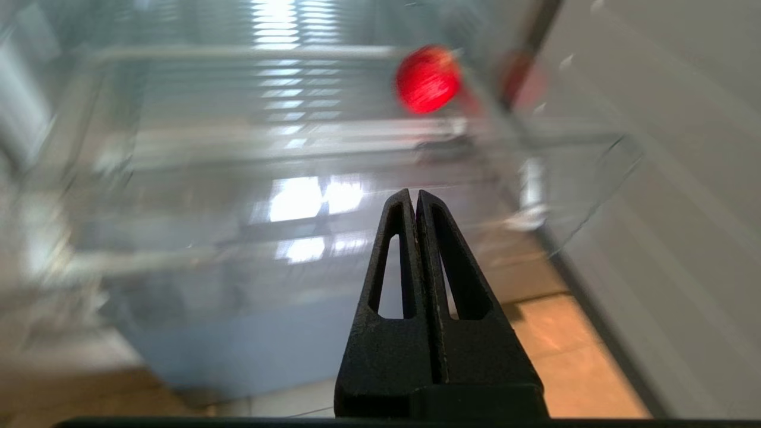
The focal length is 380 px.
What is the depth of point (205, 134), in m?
0.46
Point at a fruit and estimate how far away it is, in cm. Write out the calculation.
Pixel: (428, 78)
Opposite edges: (398, 98), (457, 62)
Span in pixels = √((457 - 398)² + (98 - 62)²) = 69 px
Actual span ≈ 8.2 cm
Depth = focal length × actual span / span in pixels = 380 × 8.2 / 69 = 45.2 cm
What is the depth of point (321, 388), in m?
1.07
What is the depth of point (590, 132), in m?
0.35
